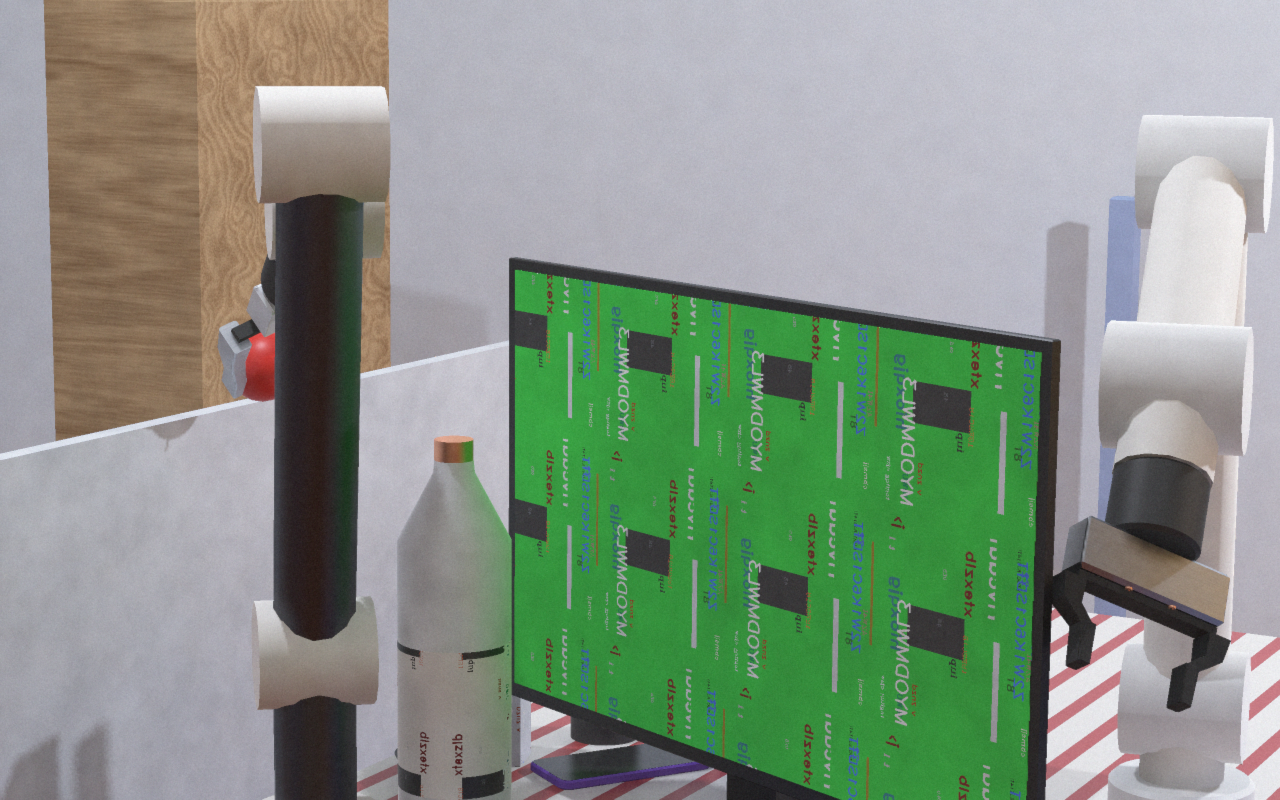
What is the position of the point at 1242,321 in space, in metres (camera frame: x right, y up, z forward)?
(0.459, 0.060, 2.033)

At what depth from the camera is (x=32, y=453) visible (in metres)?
2.214

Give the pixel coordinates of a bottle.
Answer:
(454, 638)

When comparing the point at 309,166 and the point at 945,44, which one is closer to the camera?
the point at 309,166

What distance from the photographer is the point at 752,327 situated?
1.909m

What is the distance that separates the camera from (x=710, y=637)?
1.979 m

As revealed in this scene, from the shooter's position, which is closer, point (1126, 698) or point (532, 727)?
point (1126, 698)

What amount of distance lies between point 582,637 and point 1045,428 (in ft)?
1.749

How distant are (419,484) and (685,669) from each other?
2.557 feet

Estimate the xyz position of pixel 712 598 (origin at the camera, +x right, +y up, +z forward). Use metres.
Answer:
(0.054, -0.147, 1.972)

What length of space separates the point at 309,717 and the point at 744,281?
2.610 meters

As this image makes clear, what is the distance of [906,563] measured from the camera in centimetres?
180.8

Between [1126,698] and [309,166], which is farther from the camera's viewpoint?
[1126,698]

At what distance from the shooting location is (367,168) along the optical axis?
1825 mm

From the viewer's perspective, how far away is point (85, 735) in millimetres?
2305

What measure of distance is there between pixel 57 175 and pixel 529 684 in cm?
142.6

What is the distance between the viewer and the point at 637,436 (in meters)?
2.024

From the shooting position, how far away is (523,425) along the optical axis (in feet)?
7.011
